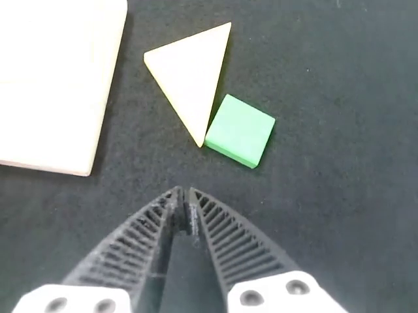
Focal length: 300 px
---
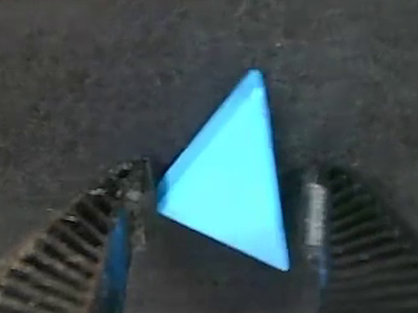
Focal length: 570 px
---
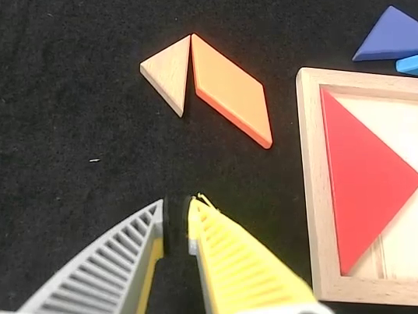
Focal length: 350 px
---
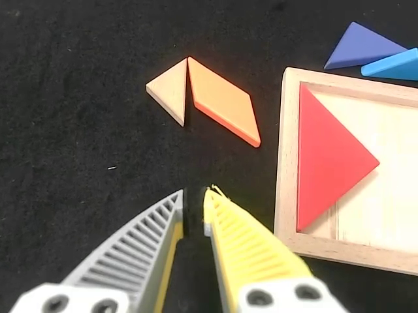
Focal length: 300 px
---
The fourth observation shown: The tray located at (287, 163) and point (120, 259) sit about 11.6 centimeters from each other.
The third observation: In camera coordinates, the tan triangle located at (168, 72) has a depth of 18.8 centimeters.
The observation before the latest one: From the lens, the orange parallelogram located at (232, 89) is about 18.6 centimeters away.
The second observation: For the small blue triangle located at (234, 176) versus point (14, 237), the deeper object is point (14, 237).
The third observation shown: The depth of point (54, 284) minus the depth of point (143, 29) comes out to -11.5 centimeters.
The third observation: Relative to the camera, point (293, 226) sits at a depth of 17.3 centimeters.
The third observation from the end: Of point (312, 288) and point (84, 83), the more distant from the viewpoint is point (312, 288).
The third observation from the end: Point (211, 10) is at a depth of 10.3 centimeters.
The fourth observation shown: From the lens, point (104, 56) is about 20.2 centimeters away.
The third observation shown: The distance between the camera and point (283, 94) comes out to 19.9 centimeters.
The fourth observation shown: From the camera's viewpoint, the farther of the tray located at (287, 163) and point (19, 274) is the tray located at (287, 163).
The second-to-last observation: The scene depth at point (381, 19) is 21.8 centimeters.
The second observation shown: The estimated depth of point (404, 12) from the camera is 10.0 centimeters.
